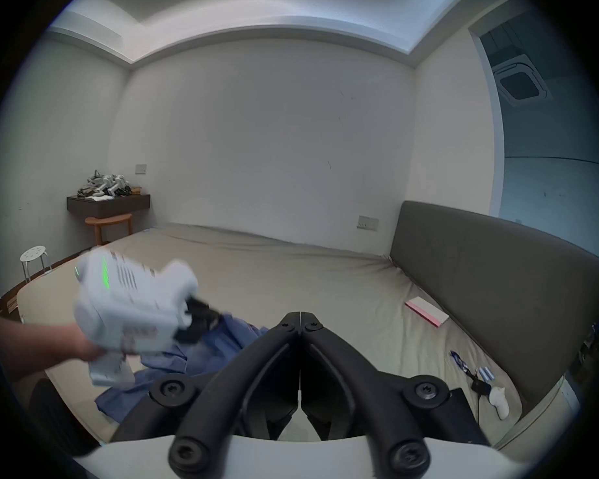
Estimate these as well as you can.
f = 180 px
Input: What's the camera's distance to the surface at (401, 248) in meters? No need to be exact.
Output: about 1.2 metres
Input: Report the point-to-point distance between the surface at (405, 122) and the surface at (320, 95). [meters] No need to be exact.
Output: about 0.7 metres
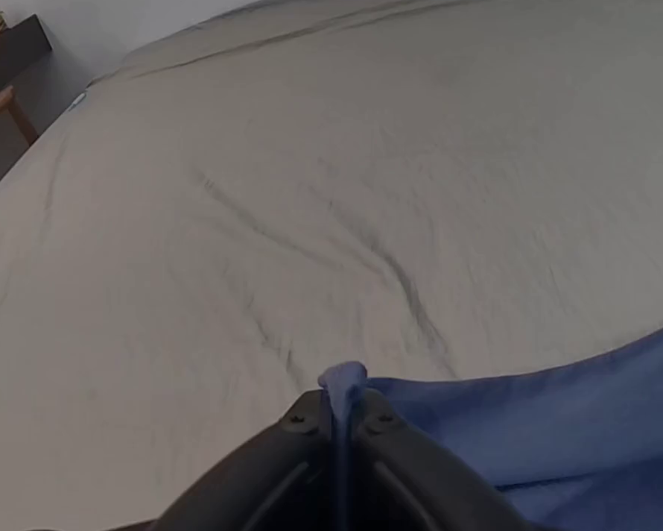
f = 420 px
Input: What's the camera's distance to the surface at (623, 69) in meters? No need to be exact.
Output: about 0.4 metres
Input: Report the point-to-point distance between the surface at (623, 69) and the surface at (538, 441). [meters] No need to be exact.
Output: about 0.5 metres
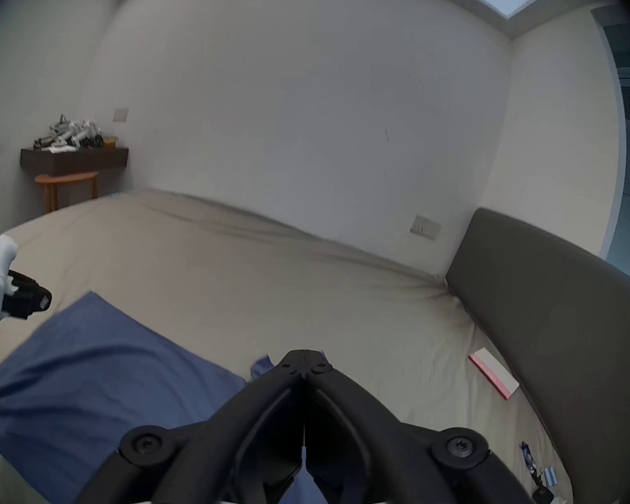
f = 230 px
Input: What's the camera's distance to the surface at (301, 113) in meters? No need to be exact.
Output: about 1.0 metres
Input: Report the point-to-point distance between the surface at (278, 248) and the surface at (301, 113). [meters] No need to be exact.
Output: about 0.7 metres
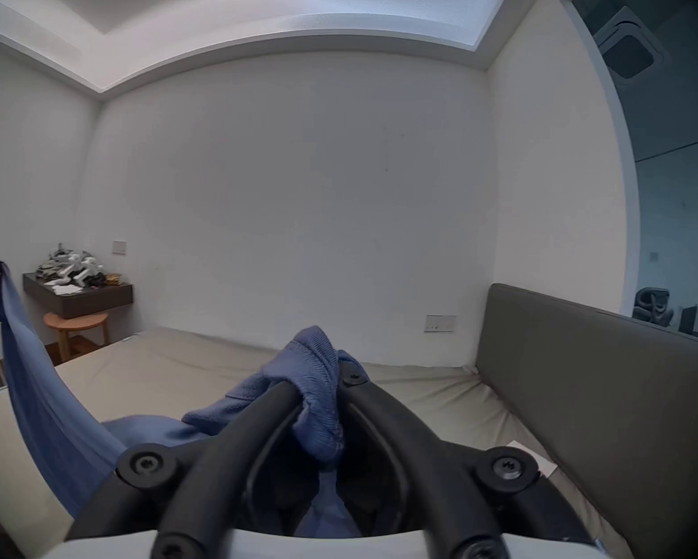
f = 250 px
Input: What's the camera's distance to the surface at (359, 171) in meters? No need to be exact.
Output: about 1.2 metres
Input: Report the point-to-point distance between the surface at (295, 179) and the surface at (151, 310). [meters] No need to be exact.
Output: about 1.3 metres
